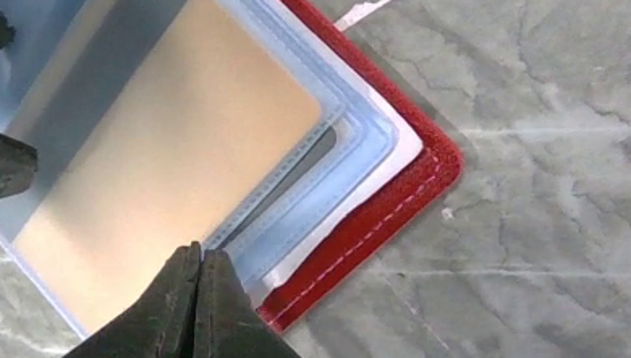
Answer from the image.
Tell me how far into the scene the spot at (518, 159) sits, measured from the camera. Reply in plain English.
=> 13.9 cm or so.
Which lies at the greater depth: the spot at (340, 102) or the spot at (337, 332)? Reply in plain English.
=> The spot at (337, 332) is more distant.
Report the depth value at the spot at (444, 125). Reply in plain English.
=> About 14.2 cm from the camera.
